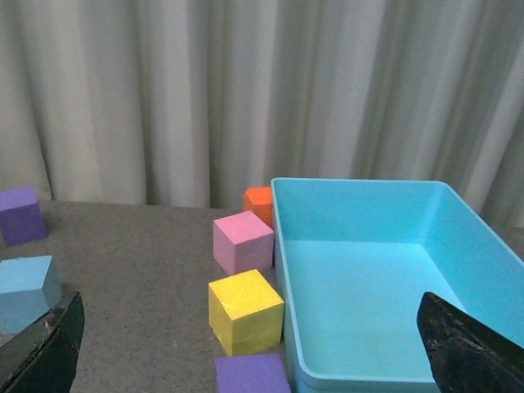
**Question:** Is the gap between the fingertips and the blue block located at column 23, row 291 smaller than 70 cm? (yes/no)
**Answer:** Yes

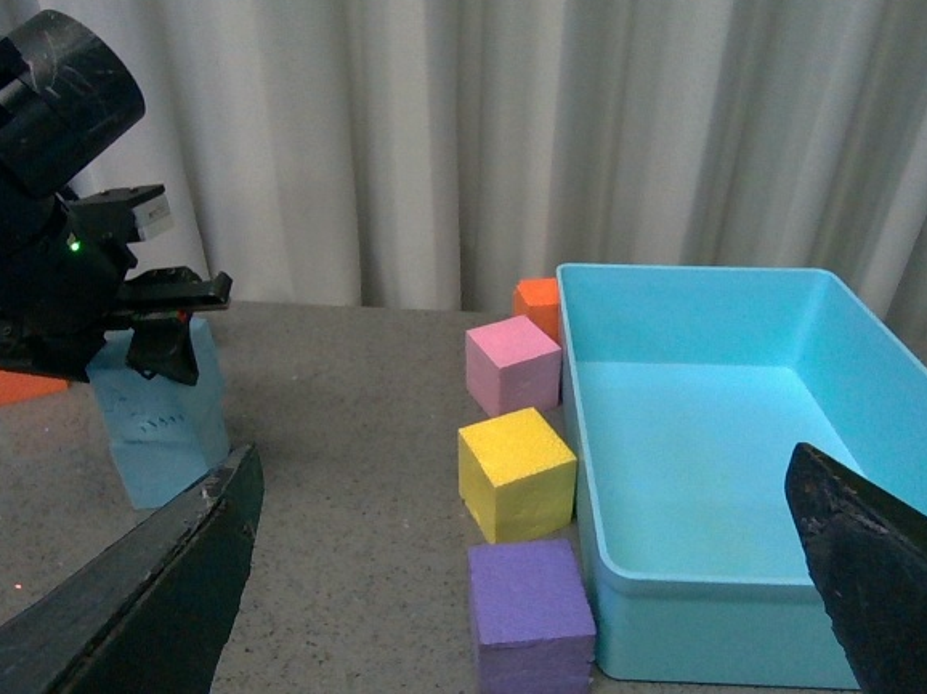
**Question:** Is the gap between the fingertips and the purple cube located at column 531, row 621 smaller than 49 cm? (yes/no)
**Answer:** Yes

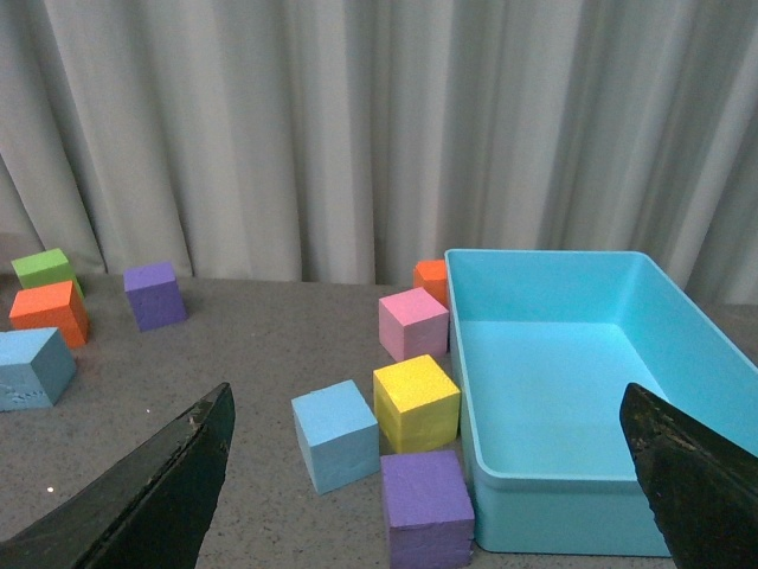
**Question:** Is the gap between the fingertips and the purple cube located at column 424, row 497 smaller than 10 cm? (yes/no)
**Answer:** No

